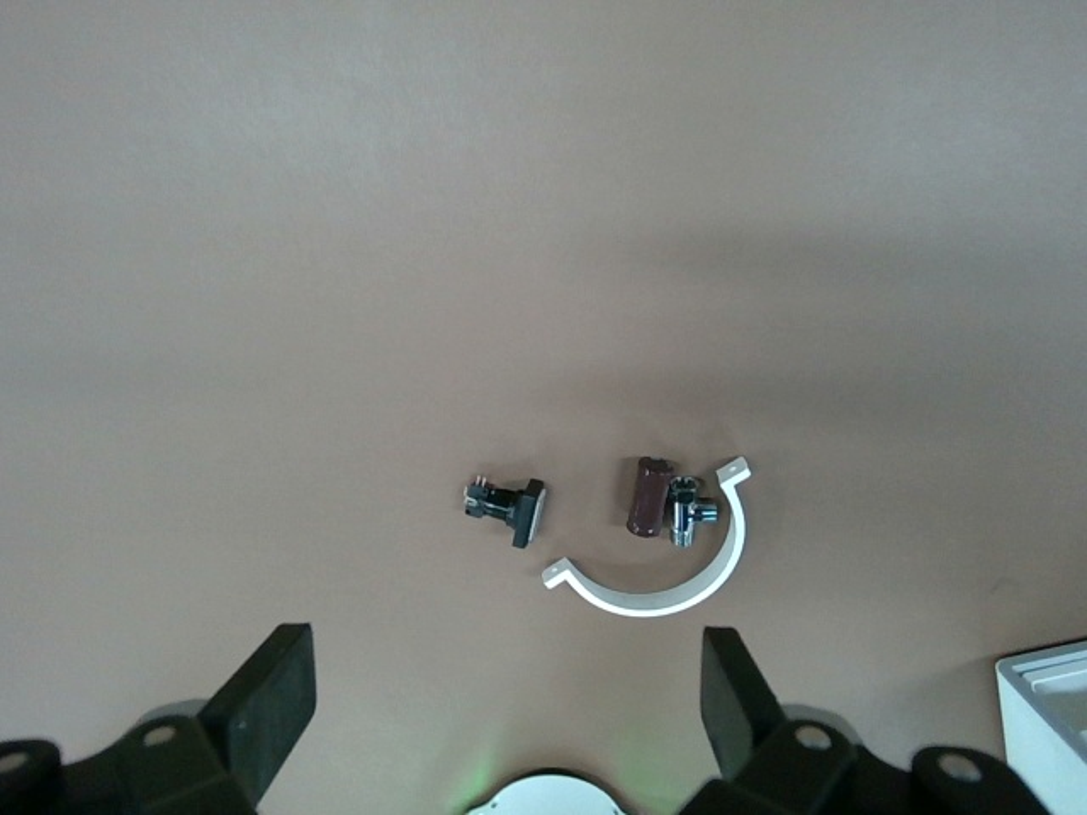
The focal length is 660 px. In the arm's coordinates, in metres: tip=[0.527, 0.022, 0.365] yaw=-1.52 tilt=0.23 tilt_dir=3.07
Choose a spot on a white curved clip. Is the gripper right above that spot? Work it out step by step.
White curved clip: pixel (658, 603)
Going straight down, the gripper lands at: (548, 347)
Offset right in the image ≈ 0.093 m
Offset up in the image ≈ -0.231 m
Image right, in the arm's axes = (cos(yaw), sin(yaw)) = (cos(-1.52), sin(-1.52)) = (0.051, -0.999)
Image up, in the arm's axes = (-sin(yaw), cos(yaw)) = (0.999, 0.051)
Move = offset right * image right + offset up * image up = 0.093 * (0.051, -0.999) + (-0.231) * (0.999, 0.051) = (-0.226, -0.105) m
New position = tip + move = (0.527, 0.022) + (-0.226, -0.105) = (0.301, -0.083) m
Distance to move = sqrt((-0.226)^2 + (-0.105)^2) = 0.249 m
Lined up (within 0.02 m)? 0.249 >= 0.02, so no
